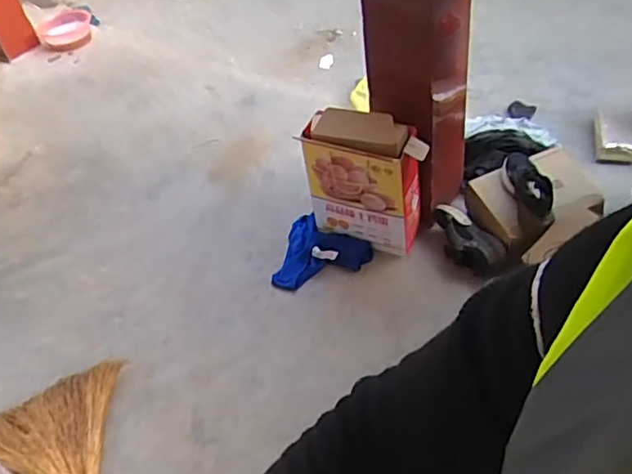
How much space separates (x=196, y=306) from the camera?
6.024 feet

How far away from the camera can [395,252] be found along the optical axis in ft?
6.08

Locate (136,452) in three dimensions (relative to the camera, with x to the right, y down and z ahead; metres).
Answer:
(-0.456, 0.549, 1.530)

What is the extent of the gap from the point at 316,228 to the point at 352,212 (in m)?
0.18

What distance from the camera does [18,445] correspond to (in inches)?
59.31

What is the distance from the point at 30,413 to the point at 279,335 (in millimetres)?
685

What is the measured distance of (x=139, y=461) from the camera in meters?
1.51

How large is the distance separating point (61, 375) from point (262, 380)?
1.858 ft

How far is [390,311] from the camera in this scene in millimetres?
1666

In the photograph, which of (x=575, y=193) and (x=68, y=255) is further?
(x=68, y=255)

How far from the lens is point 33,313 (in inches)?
75.86

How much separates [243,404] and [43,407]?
53.0 centimetres

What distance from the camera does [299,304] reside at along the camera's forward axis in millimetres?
1806

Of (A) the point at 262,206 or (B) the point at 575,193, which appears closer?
(B) the point at 575,193

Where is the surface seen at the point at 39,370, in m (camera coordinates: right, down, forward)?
(-0.778, 0.376, 1.695)

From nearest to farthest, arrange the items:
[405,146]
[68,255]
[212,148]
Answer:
[405,146] → [68,255] → [212,148]

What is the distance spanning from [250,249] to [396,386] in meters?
1.81

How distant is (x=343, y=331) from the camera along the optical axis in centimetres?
167.4

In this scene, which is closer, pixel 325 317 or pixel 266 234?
pixel 325 317

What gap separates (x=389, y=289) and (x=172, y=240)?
2.647ft

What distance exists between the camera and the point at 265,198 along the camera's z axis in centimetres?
222.5

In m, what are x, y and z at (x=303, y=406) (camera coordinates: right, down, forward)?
(-0.030, 0.414, 1.463)

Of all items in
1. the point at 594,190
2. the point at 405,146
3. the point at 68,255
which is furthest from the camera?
the point at 68,255
